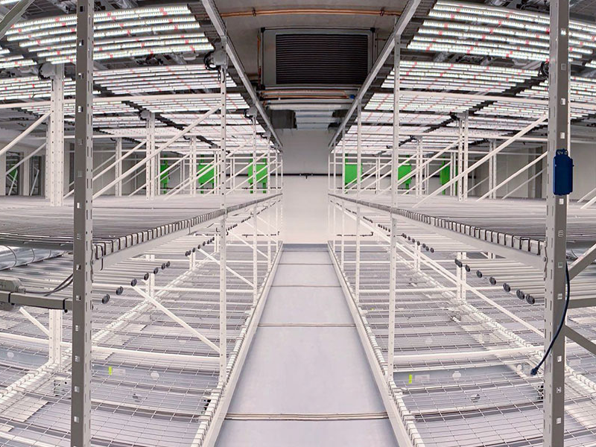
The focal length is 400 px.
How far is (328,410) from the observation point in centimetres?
290

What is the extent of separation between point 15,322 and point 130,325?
1.09 meters

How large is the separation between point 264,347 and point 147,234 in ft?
9.06

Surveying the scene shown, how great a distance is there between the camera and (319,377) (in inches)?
134

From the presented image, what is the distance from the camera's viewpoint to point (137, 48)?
9.39 feet

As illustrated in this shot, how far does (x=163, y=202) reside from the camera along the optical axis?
4.28m

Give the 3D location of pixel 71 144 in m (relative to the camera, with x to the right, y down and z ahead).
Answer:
(-4.84, -1.69, 8.71)

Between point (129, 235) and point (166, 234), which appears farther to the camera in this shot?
point (166, 234)

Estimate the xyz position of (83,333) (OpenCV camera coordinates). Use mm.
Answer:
(-606, 312, 1151)

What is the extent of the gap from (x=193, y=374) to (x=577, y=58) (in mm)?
3803

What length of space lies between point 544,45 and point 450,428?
2.71 m

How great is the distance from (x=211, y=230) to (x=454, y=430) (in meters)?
3.70

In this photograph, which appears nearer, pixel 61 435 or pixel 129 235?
pixel 129 235

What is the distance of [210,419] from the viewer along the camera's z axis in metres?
2.39

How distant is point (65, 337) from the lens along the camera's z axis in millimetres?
4487

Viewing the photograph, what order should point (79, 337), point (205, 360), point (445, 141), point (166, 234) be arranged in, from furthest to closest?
point (445, 141) > point (205, 360) > point (166, 234) > point (79, 337)

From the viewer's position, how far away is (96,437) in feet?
7.15

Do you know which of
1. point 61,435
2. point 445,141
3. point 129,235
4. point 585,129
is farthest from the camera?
point 445,141

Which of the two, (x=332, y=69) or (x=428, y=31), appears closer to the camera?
(x=428, y=31)

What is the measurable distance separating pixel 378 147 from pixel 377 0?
3.13 m

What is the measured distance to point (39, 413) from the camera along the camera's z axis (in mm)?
2819

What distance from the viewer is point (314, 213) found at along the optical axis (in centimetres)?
1066

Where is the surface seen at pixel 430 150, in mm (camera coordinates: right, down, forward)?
(2794, -1523, 8240)
